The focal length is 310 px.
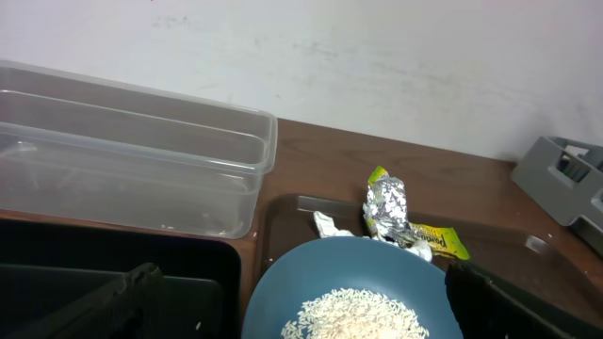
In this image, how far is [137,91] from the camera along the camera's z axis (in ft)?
1.140

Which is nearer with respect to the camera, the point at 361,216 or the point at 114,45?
the point at 361,216

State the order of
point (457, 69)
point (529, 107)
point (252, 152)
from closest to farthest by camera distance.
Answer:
point (252, 152) < point (457, 69) < point (529, 107)

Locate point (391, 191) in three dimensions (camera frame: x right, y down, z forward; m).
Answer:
(0.106, 0.026, 0.373)

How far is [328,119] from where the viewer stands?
24.50 inches

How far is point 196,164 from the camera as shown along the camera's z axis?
25.7cm

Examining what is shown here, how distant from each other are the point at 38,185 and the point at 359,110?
510mm

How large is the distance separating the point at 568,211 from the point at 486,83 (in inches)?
10.76

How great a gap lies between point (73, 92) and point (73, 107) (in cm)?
1.8

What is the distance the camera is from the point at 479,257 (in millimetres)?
386

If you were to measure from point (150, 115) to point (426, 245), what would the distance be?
34.7cm

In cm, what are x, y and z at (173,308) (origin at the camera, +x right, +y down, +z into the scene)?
(-10.5, 11.1, 24.4)

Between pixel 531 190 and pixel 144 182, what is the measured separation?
25.83 inches

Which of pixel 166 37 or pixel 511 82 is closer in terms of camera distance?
pixel 166 37

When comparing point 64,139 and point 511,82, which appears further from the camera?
point 511,82

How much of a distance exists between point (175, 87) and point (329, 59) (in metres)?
0.290

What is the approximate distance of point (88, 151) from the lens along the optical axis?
25.0 cm

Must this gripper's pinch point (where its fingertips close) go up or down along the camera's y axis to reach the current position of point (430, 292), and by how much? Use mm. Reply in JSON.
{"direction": "down", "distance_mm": 78}

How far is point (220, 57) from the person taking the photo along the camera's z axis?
54.8 cm

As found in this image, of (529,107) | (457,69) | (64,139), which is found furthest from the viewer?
(529,107)

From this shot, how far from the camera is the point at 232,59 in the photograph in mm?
551

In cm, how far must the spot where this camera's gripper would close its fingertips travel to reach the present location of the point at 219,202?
21.1

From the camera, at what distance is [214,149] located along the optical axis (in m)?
0.383

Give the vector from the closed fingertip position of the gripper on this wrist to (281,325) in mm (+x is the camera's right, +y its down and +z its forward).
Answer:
(-18, 91, 149)

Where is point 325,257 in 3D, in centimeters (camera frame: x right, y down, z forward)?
(2.0, 8.0, 28.1)

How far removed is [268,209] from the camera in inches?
14.33

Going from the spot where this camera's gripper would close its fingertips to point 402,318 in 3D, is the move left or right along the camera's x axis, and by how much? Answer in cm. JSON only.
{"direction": "right", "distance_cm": 8.9}
